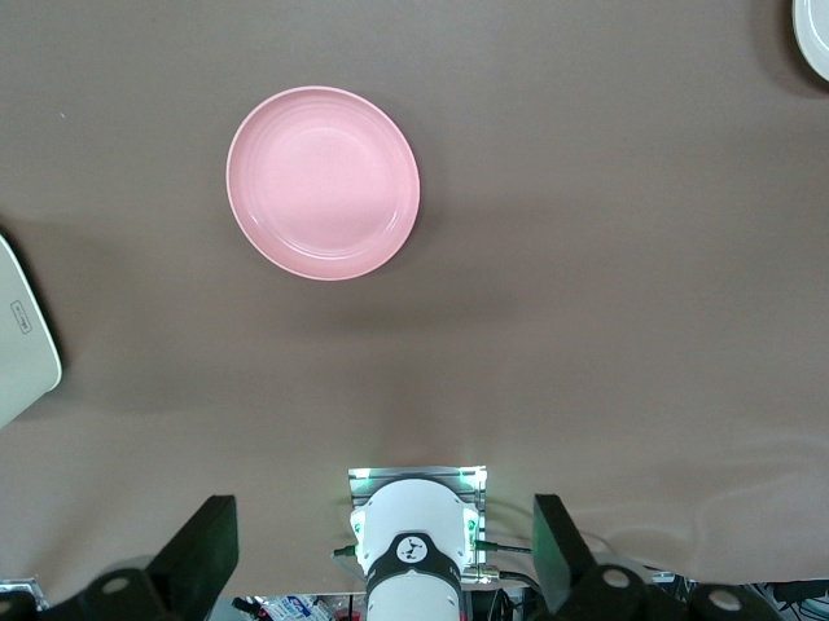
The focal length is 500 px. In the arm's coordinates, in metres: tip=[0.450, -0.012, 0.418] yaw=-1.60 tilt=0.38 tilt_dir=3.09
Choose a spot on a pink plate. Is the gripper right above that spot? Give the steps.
Pink plate: pixel (324, 184)
Where the gripper would land: (409, 198)
Error right in the image ≈ -0.091 m
Error up in the image ≈ 0.014 m
Image right, in the arm's axes = (cos(yaw), sin(yaw)) = (cos(-1.60), sin(-1.60)) = (-0.029, -1.000)
Image up, in the arm's axes = (-sin(yaw), cos(yaw)) = (1.000, -0.029)
Move = error right × image right + error up × image up = -0.091 × (-0.029, -1.000) + 0.014 × (1.000, -0.029) = (0.017, 0.091) m
New position = tip + move = (0.450, -0.012) + (0.017, 0.091) = (0.467, 0.079) m
Distance to move = √(0.017² + 0.091²) = 0.093 m
Lined up (within 0.02 m)? 0.093 ≥ 0.02, so no
